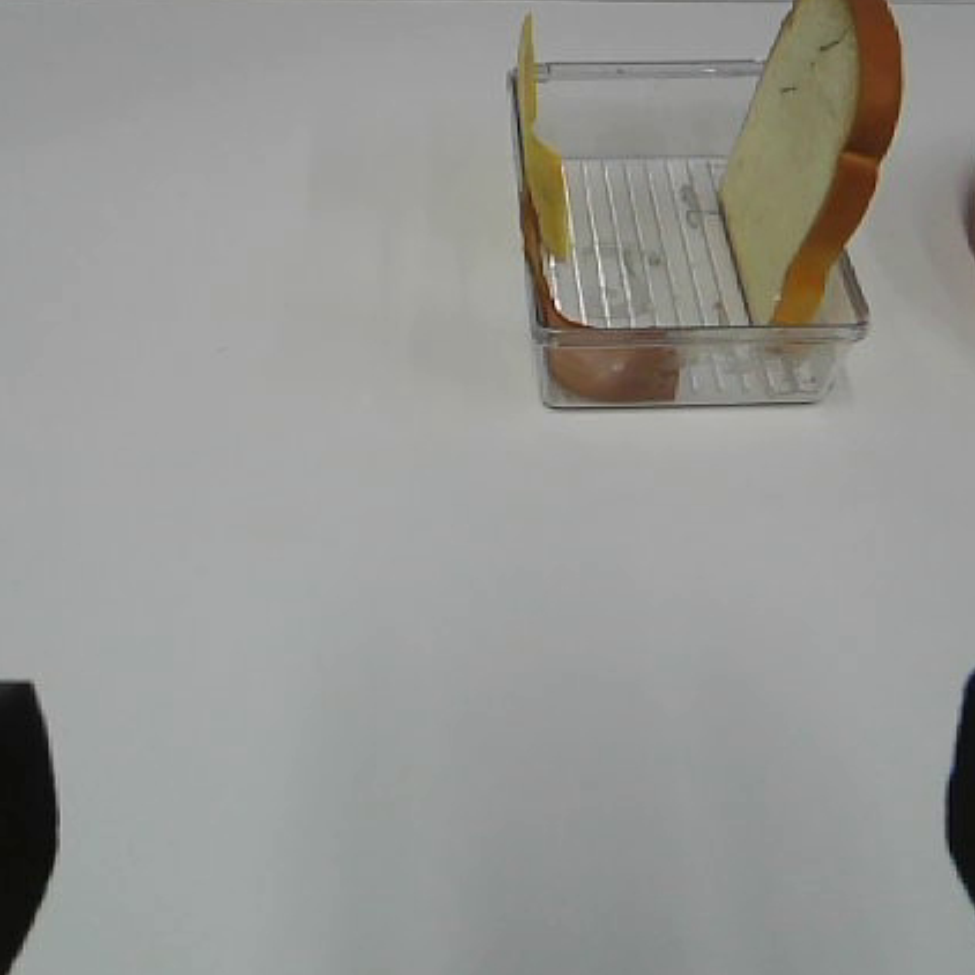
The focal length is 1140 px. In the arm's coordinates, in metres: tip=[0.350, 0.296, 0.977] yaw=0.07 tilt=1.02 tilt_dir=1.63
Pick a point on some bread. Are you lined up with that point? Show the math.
Bread: at (816, 135)
Spot straight below the gripper: below the image
Offset right in the image ≈ 0.132 m
Offset up in the image ≈ 0.329 m
Image right, in the arm's axes = (cos(yaw), sin(yaw)) = (cos(0.07), sin(0.07)) = (0.998, 0.070)
Image up, in the arm's axes = (-sin(yaw), cos(yaw)) = (-0.070, 0.998)
Move = offset right · image right + offset up · image up = 0.132 · (0.998, 0.070) + 0.329 · (-0.070, 0.998) = (0.109, 0.338) m
New position = tip + move = (0.350, 0.296) + (0.109, 0.338) = (0.459, 0.634) m
Length of the move = √(0.109² + 0.338²) = 0.355 m
Lined up (within 0.02 m)? 0.355 ≥ 0.02, so no
